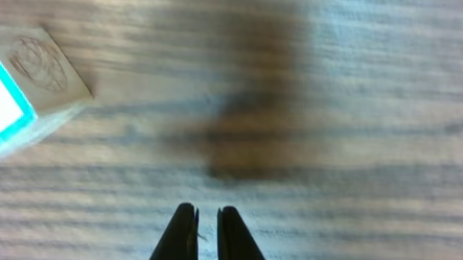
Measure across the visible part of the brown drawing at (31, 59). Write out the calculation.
Actual span ≈ 1.8 cm
Opposite edges: (11, 52), (65, 73)
Span in the image = √((65 − 11)² + (73 − 52)²) = 58 px
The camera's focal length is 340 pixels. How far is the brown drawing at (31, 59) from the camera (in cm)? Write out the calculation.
Depth = focal length × actual span / span in the image = 340 × 1.8 / 58 = 10.6 cm
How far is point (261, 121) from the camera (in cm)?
10.8
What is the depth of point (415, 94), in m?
0.101
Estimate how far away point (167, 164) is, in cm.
11.4
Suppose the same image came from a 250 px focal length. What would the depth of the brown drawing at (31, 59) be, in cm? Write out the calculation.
Depth = focal length × actual span / span in the image = 250 × 1.8 / 58 = 7.8 cm
